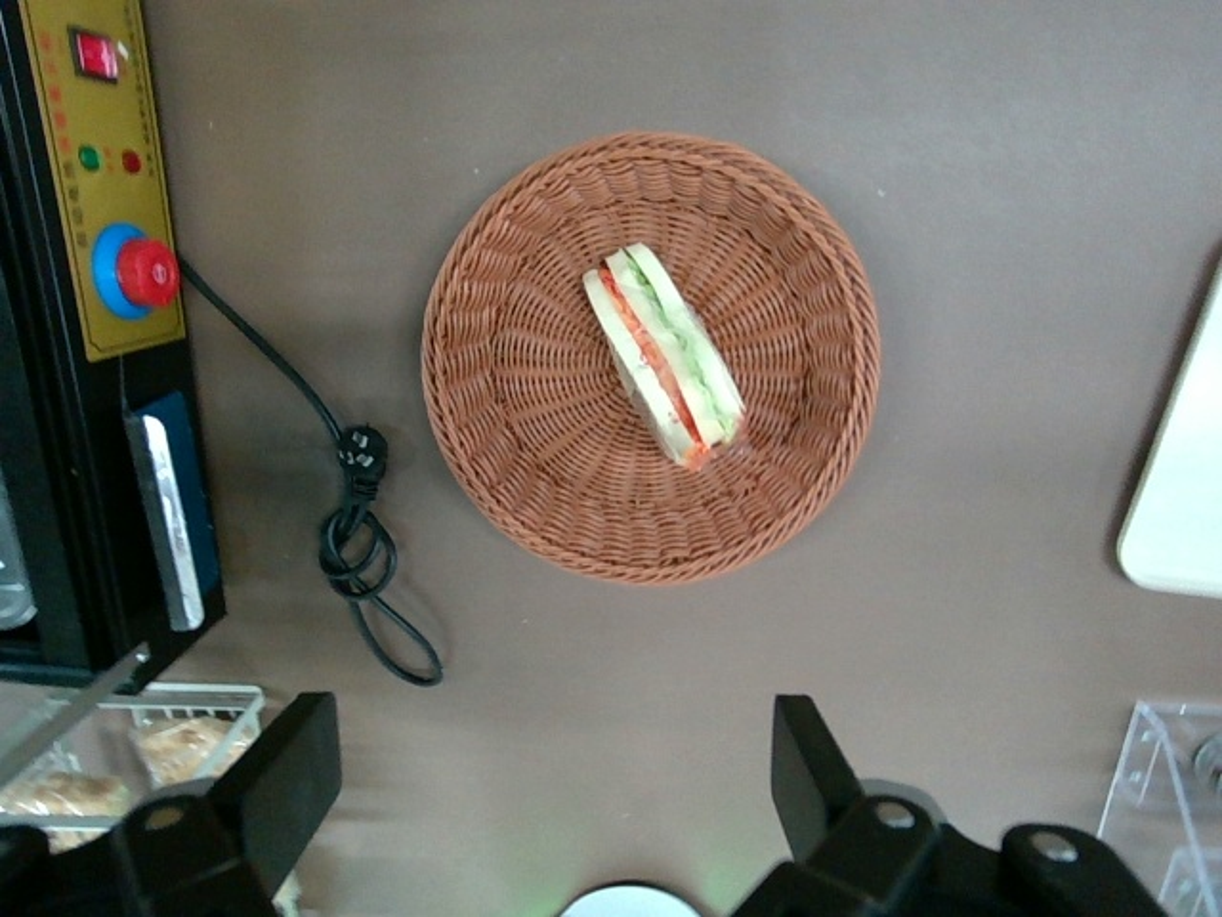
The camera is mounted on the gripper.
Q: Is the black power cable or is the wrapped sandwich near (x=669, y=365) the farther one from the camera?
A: the black power cable
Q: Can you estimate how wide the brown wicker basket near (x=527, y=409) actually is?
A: about 29 centimeters
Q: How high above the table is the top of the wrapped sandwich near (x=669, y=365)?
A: about 13 centimeters
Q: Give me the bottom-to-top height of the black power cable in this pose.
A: about 3 centimeters
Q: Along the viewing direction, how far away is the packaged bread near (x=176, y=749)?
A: about 61 centimeters
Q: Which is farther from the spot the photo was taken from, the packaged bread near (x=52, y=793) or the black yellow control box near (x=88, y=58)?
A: the packaged bread
